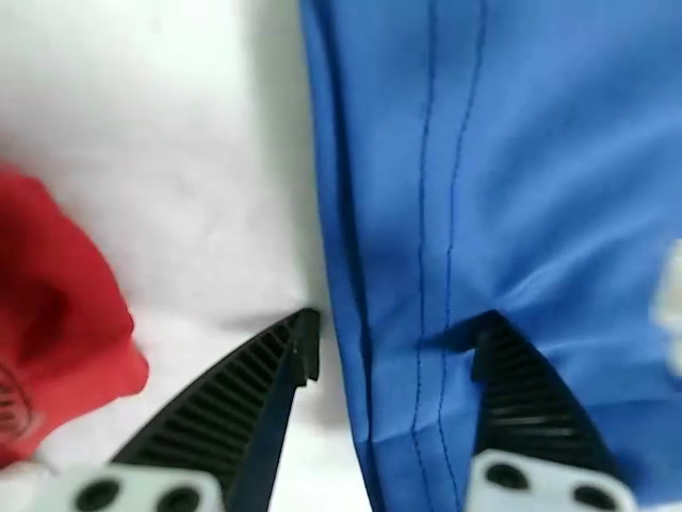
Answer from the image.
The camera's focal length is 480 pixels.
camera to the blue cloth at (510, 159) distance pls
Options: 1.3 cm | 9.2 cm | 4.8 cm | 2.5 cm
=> 9.2 cm
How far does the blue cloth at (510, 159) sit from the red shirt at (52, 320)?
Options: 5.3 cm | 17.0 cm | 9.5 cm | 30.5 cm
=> 9.5 cm
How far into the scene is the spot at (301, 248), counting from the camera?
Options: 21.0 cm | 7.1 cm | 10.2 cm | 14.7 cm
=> 10.2 cm
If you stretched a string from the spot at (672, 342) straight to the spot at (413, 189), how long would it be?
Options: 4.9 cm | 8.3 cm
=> 8.3 cm
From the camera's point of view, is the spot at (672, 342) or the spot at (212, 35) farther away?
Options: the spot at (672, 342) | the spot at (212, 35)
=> the spot at (672, 342)
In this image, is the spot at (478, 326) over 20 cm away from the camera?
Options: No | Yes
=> No
